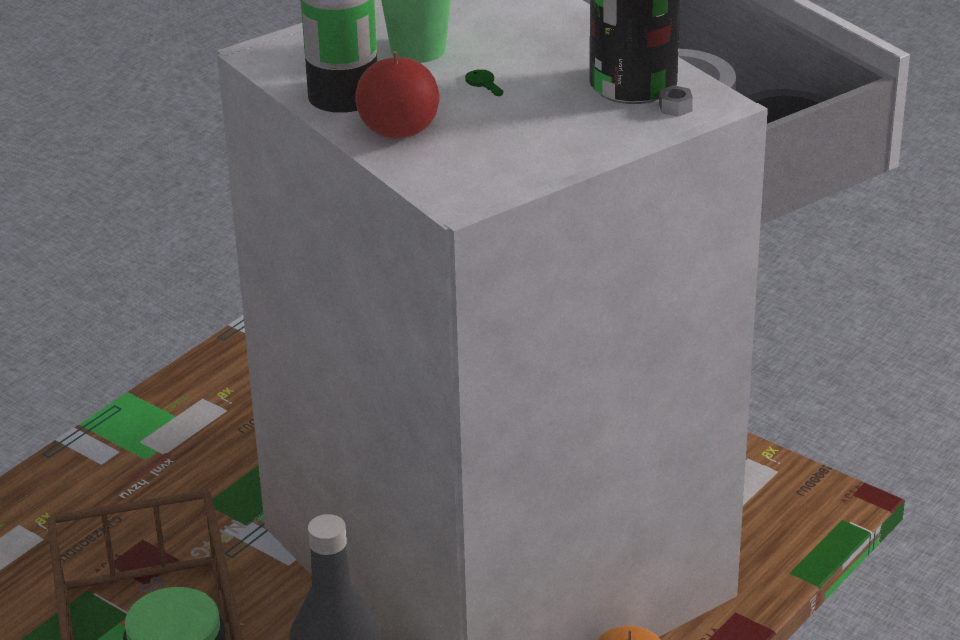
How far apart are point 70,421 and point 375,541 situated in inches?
74.52

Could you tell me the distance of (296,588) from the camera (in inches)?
83.65

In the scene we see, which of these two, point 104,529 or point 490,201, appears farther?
point 104,529

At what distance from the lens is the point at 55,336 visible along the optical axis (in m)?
3.98

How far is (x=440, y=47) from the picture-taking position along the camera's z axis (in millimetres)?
1875

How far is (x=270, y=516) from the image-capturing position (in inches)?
85.73

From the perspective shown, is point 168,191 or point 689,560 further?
point 168,191

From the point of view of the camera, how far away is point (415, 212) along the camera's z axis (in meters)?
1.68

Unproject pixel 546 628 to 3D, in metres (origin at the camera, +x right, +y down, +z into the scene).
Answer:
(0.060, 0.277, 1.949)

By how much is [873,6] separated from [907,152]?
66.2cm

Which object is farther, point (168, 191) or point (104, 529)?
point (168, 191)

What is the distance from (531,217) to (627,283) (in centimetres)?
14.0

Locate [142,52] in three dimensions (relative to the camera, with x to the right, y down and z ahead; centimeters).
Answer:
(-76.0, -60.2, 488.7)

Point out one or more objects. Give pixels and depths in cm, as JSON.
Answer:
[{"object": "nut", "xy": [675, 100], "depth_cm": 178.3}]

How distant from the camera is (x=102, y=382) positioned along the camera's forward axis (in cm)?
385.8

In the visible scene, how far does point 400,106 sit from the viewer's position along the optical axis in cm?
172.8

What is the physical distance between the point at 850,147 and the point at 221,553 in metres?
0.69

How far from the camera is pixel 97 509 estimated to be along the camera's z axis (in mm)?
2083
